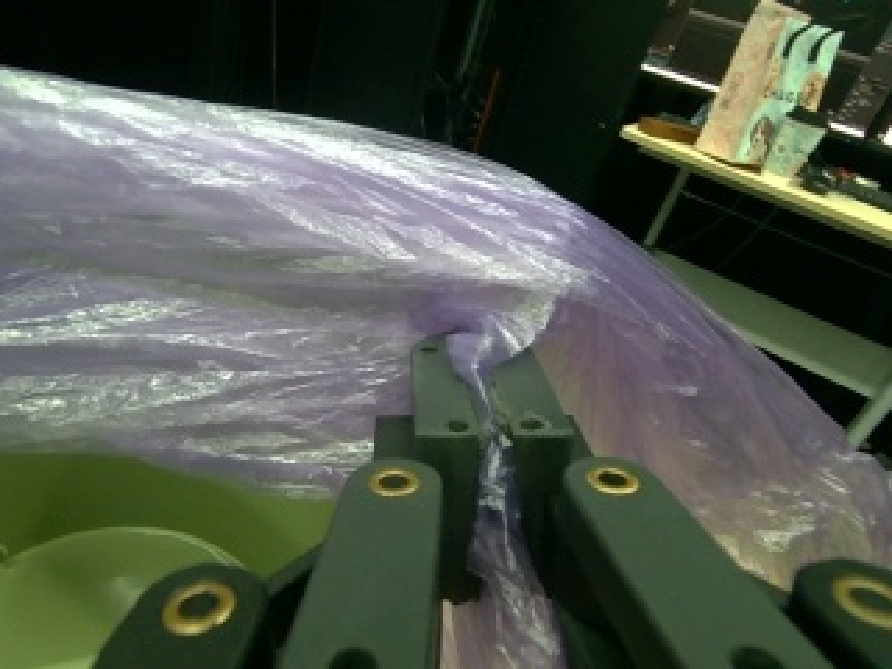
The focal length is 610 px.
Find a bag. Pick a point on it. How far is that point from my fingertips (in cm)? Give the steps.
Where the fingertips would meet: at (462, 369), depth: about 11.2 cm
Bag: at (781, 59), depth: about 119.2 cm
Ahead = object depth - fingertip depth = 119.2 - 11.2 = 108.0 cm
Right of the fingertips: about 72.0 cm
Down from the fingertips: about -55.1 cm
Total distance = sqrt(ahead^2 + right^2 + down^2) = sqrt(108.0^2 + 72.0^2 + (-55.1)^2) = 141.0 cm
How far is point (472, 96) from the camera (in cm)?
195.1
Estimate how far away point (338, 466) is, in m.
0.11
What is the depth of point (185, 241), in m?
0.13
